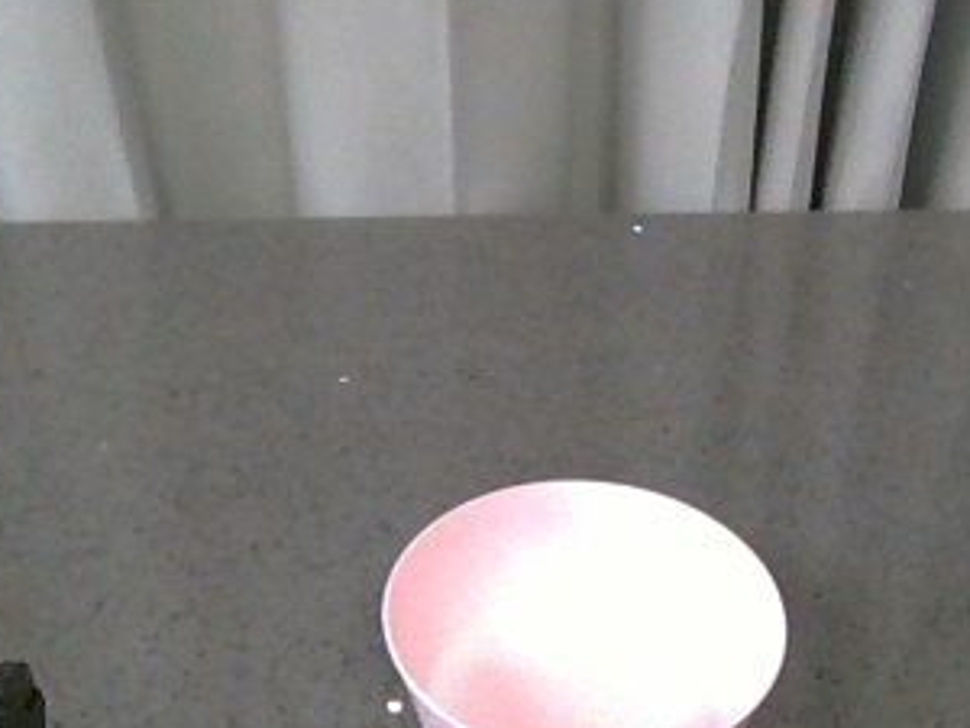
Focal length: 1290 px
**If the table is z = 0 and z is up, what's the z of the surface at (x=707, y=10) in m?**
0.125 meters

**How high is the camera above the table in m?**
0.305 meters

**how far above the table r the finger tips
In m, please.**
0.232 meters

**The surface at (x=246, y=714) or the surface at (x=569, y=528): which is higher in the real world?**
the surface at (x=569, y=528)

